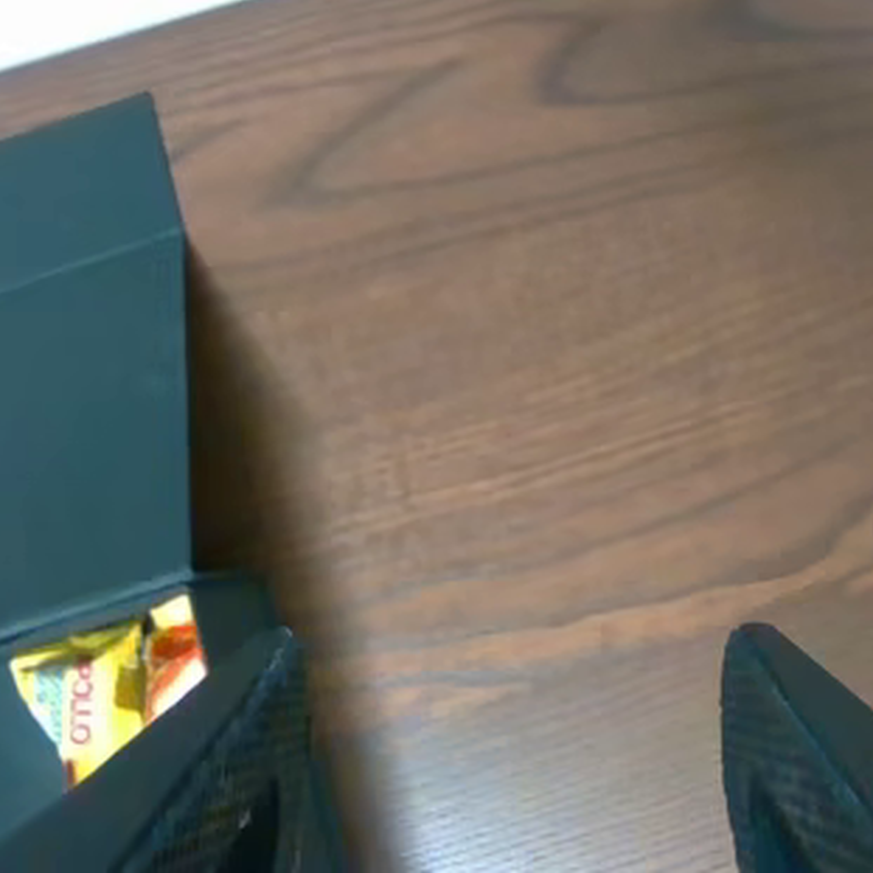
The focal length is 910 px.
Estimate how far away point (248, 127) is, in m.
0.442
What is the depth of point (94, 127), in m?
0.445
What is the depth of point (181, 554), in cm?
31.8
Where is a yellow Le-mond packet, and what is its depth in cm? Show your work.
Location: (77, 675)
Edges: (40, 721), (142, 687)
Span in the image = sqrt((142 - 40)^2 + (721 - 687)^2) = 108 px
True span ≈ 4.0 cm
Depth = focal length * true span / span in the image = 910 * 4.0 / 108 = 33.7 cm
